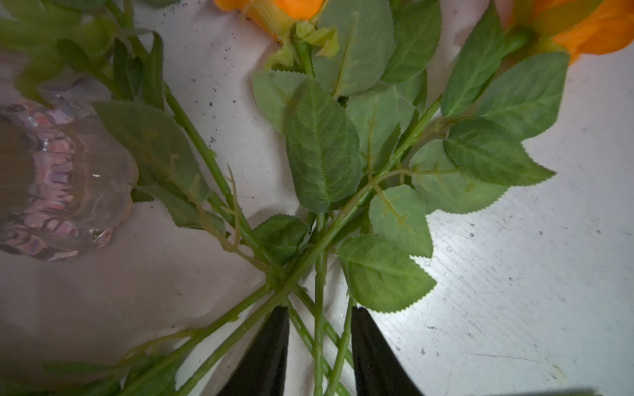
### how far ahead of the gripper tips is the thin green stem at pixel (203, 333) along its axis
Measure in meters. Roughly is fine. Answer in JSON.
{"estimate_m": 0.02}

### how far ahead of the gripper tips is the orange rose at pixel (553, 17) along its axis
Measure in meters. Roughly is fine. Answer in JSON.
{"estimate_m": 0.07}

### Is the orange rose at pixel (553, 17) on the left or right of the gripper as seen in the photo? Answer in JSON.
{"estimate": "right"}

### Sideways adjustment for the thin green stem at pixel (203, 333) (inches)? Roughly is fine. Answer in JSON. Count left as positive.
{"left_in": 3}

